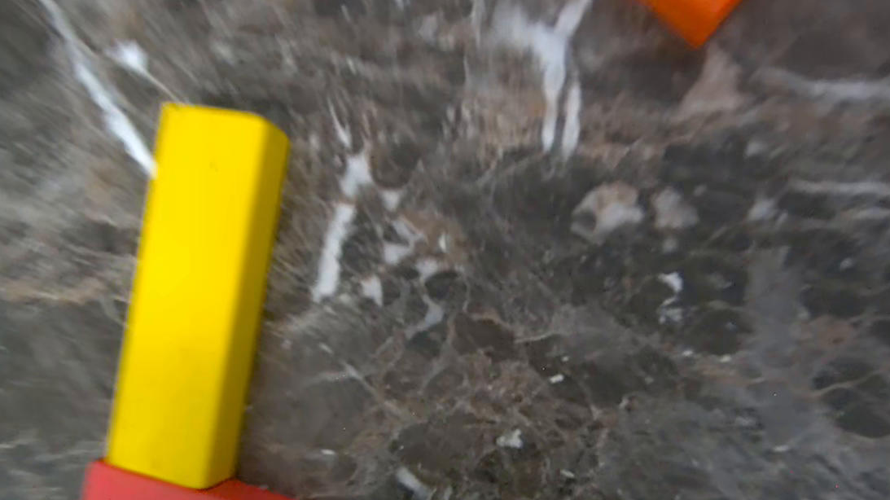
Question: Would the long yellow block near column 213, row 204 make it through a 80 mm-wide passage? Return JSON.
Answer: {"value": true}

